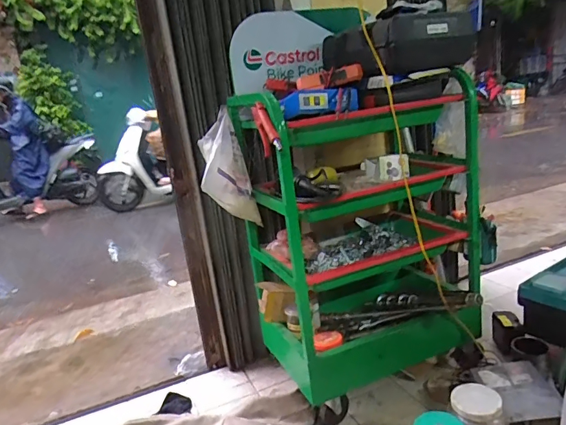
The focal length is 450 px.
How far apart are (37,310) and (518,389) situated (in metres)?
2.319

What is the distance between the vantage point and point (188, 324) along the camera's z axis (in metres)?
1.908

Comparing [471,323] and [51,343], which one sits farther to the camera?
[51,343]

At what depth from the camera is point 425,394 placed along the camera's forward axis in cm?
132.9

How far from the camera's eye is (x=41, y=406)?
1.533 metres

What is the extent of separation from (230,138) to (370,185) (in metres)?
0.395

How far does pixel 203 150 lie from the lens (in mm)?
1270

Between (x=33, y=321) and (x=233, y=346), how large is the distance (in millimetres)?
1357

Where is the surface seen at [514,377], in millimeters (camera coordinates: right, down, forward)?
(610, 433, 1172)

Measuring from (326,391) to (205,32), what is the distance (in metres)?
1.030

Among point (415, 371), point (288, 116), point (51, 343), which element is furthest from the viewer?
point (51, 343)

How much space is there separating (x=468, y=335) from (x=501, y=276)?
2.808 ft

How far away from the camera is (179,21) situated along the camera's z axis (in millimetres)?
1211

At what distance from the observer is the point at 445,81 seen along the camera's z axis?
3.902 feet

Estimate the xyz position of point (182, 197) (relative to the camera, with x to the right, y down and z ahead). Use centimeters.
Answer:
(-32.3, -4.9, 142.8)

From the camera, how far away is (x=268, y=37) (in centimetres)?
132.1

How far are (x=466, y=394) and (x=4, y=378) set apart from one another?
158.2 cm

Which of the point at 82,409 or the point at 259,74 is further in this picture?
the point at 82,409

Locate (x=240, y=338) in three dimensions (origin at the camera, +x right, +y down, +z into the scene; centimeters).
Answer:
(-15.2, 44.9, 158.9)

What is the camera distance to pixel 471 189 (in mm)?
1308

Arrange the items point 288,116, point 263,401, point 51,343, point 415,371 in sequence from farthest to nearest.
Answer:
point 51,343 > point 415,371 > point 263,401 > point 288,116

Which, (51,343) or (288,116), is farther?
(51,343)

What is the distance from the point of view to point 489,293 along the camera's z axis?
201.5cm
